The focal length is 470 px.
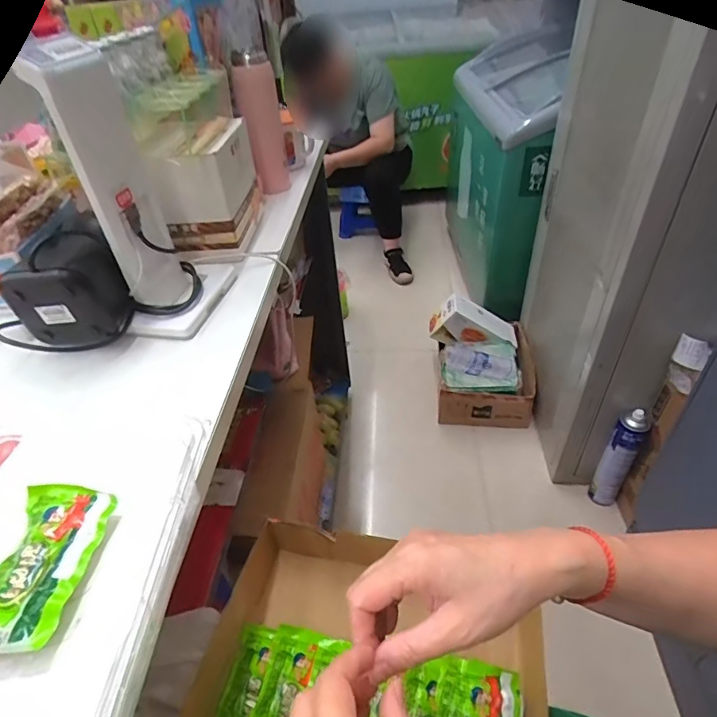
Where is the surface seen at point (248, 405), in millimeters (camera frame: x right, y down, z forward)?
(-203, 87, 875)

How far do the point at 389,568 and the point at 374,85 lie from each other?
258.6 cm

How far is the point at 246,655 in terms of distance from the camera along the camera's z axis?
46.0 centimetres

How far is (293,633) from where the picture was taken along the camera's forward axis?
1.485ft

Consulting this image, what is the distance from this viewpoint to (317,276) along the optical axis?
4.567ft

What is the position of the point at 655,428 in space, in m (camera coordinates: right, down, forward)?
(0.695, 0.165, 1.110)

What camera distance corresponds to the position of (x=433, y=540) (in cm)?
28.9

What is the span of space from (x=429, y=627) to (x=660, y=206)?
0.78 m

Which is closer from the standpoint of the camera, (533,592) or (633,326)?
(533,592)

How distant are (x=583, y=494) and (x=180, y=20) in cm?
141.7

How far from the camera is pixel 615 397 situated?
121.5cm

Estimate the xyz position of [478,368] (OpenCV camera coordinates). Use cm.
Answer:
(39.7, 3.3, 157.3)

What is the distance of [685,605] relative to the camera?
305 mm

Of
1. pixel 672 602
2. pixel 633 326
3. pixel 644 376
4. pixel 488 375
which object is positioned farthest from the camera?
pixel 488 375

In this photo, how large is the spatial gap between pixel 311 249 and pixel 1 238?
869 millimetres

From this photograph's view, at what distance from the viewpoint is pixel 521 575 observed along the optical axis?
0.891 ft

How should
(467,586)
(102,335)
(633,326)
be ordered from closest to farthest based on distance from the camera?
(467,586)
(102,335)
(633,326)

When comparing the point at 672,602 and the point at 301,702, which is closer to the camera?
the point at 301,702

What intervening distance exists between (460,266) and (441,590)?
2.74 m

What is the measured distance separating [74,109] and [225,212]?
0.20 metres

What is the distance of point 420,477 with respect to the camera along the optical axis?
1.45 m

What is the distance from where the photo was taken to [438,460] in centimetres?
148.4

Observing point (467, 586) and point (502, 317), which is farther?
point (502, 317)
